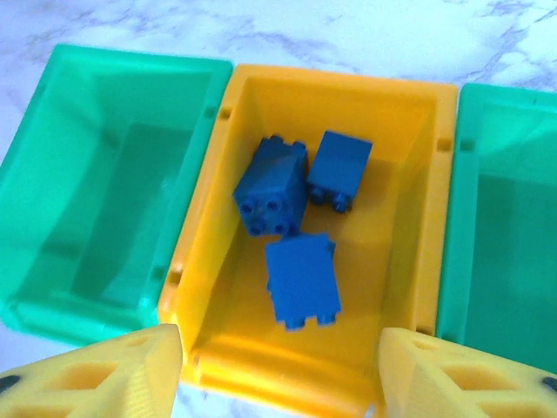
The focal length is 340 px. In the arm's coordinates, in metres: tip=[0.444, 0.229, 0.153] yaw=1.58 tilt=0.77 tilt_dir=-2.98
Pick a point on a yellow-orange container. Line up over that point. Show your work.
Yellow-orange container: pixel (316, 370)
Spot straight below the gripper: (311, 334)
Error right in the image ≈ 0.004 m
Error up in the image ≈ -0.018 m
Image right, in the arm's axes = (cos(yaw), sin(yaw)) = (cos(1.58), sin(1.58)) = (-0.009, 1.000)
Image up, in the arm's axes = (-sin(yaw), cos(yaw)) = (-1.000, -0.009)
Move = error right × image right + error up × image up = 0.004 × (-0.009, 1.000) + (-0.018) × (-1.000, -0.009) = (0.018, 0.004) m
Target = tip + move = (0.444, 0.229) + (0.018, 0.004) = (0.462, 0.233) m
Distance to move = √(0.018² + 0.004²) = 0.018 m
Lined up already (within 0.02 m)? 0.018 < 0.02, so yes
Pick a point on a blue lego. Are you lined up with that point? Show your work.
Blue lego: pixel (337, 170)
Spot straight below the gripper: (311, 334)
Error right in the image ≈ 0.021 m
Error up in the image ≈ 0.098 m
Image right, in the arm's axes = (cos(yaw), sin(yaw)) = (cos(1.58), sin(1.58)) = (-0.009, 1.000)
Image up, in the arm's axes = (-sin(yaw), cos(yaw)) = (-1.000, -0.009)
Move = error right × image right + error up × image up = 0.021 × (-0.009, 1.000) + 0.098 × (-1.000, -0.009) = (-0.098, 0.020) m
Target = tip + move = (0.444, 0.229) + (-0.098, 0.020) = (0.346, 0.249) m
Distance to move = √((-0.098)² + 0.020²) = 0.100 m
Lined up (within 0.02 m)? 0.100 ≥ 0.02, so no
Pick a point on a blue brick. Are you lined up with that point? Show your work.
Blue brick: pixel (270, 193)
Spot straight below the gripper: (311, 334)
Error right in the image ≈ -0.016 m
Error up in the image ≈ 0.074 m
Image right, in the arm's axes = (cos(yaw), sin(yaw)) = (cos(1.58), sin(1.58)) = (-0.009, 1.000)
Image up, in the arm's axes = (-sin(yaw), cos(yaw)) = (-1.000, -0.009)
Move = error right × image right + error up × image up = -0.016 × (-0.009, 1.000) + 0.074 × (-1.000, -0.009) = (-0.074, -0.017) m
Target = tip + move = (0.444, 0.229) + (-0.074, -0.017) = (0.370, 0.212) m
Distance to move = √((-0.074)² + (-0.017)²) = 0.076 m
Lined up (within 0.02 m)? 0.076 ≥ 0.02, so no
